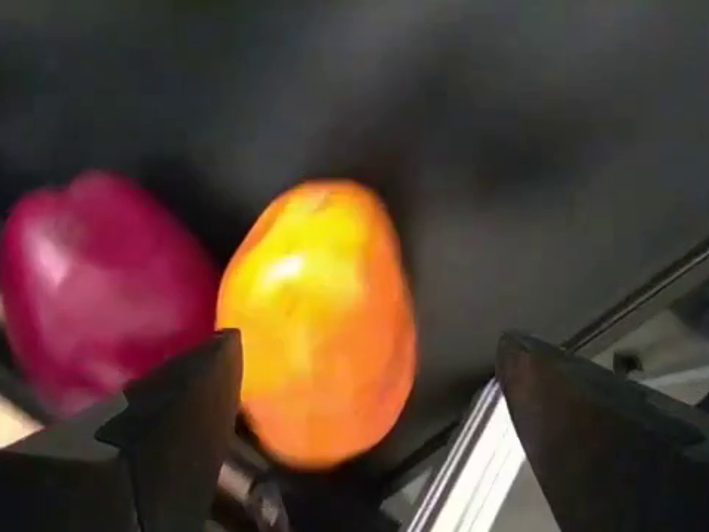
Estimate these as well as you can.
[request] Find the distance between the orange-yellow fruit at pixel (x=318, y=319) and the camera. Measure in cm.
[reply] 14.7 cm or so.
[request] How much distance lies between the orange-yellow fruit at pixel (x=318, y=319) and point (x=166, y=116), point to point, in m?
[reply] Close to 0.096 m.
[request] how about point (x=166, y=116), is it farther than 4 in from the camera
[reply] yes
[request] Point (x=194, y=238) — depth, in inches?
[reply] Roughly 7.2 in.
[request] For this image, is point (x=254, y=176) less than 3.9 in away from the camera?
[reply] no
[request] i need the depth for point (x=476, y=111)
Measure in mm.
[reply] Depth: 156 mm.
